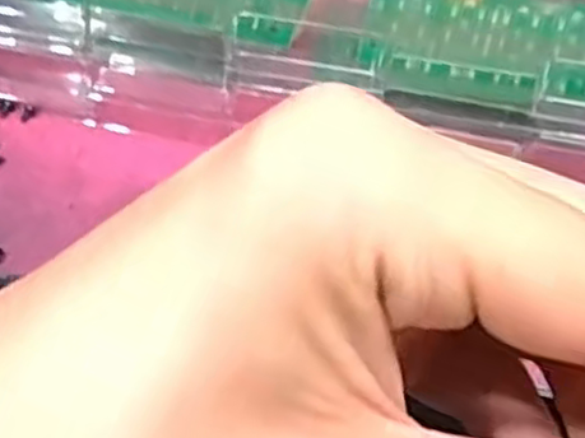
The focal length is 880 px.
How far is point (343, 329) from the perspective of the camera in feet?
0.364

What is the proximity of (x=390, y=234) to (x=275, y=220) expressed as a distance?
14 millimetres

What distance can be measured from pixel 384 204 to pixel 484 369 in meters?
0.060

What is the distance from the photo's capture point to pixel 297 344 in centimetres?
11.0

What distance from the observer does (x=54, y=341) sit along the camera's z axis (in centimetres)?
11.9

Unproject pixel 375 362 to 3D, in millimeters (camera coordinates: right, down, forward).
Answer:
(11, 18, 114)

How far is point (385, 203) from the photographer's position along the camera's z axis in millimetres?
103

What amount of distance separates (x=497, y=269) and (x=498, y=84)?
0.717 feet

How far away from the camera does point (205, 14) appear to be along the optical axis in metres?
0.320

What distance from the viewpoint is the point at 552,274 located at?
4.12 inches

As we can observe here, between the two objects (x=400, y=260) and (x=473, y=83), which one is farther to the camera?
(x=473, y=83)

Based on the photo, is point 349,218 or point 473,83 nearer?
point 349,218

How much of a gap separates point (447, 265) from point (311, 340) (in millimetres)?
19

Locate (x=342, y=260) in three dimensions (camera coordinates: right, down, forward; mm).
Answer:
(6, 5, 105)

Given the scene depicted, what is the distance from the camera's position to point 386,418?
4.61 inches

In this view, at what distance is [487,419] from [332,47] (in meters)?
0.187

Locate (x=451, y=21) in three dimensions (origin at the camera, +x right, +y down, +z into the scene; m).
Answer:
(0.058, -0.072, 0.323)

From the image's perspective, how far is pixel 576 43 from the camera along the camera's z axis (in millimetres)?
317

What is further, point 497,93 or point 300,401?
point 497,93

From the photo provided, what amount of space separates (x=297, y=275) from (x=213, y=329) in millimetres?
12

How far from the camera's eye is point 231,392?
0.357 feet
